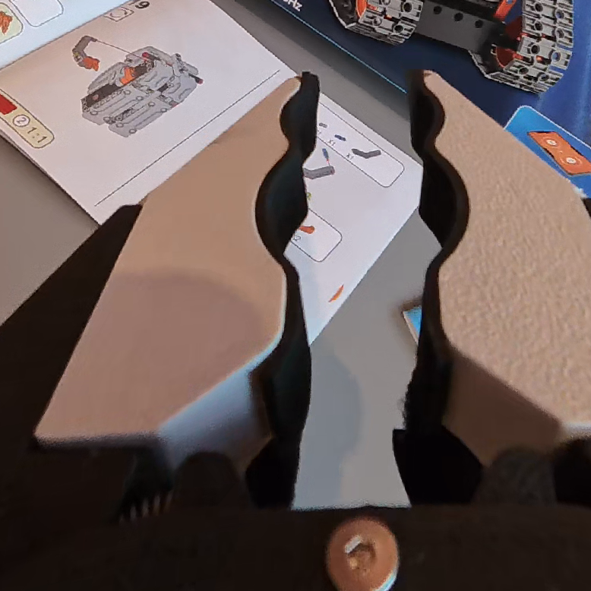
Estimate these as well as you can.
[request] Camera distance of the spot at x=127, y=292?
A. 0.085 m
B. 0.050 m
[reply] A.
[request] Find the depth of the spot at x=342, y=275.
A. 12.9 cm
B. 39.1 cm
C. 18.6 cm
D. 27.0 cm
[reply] D.
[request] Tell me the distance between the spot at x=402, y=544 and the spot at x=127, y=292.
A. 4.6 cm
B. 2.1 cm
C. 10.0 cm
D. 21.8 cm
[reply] A.
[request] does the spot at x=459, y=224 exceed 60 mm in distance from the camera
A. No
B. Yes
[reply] B.
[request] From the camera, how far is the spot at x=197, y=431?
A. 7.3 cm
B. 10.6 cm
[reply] A.
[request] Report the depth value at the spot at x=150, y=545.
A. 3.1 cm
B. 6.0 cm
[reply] B.
